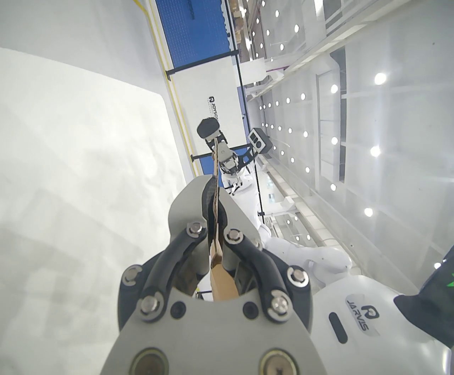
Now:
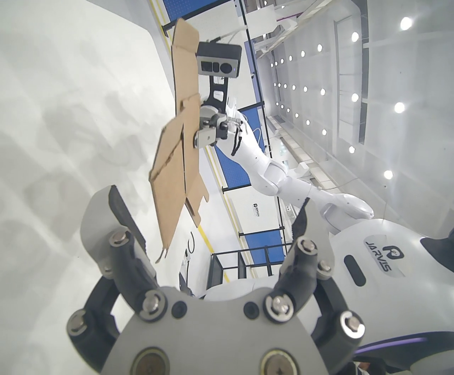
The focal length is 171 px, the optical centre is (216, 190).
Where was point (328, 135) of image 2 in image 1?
[311, 173]
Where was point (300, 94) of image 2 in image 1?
[285, 135]
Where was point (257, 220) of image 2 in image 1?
hidden
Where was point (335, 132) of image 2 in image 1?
[317, 171]
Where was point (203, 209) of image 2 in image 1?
hidden
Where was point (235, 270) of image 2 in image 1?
hidden
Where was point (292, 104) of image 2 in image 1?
[278, 143]
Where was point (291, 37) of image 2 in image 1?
[278, 85]
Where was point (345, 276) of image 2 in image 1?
[329, 332]
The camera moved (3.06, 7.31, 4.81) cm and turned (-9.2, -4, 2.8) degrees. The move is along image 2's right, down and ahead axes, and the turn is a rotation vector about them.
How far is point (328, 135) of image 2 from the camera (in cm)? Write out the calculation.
In image 1: (311, 173)
Lens distortion: small
Corrected for the turn = (311, 173) rotated by (9.2, 4, -2.8) degrees = (329, 138)
Disparity in y = 138 - 135 = 3 px, too small to triangulate
Depth ≈ 509.3 cm
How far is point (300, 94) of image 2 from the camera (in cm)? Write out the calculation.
In image 1: (285, 135)
Lens distortion: small
Corrected for the turn = (285, 135) rotated by (9.2, 4, -2.8) degrees = (301, 96)
Disparity in y = 96 - 94 = 2 px, too small to triangulate
Depth ≈ 570.9 cm
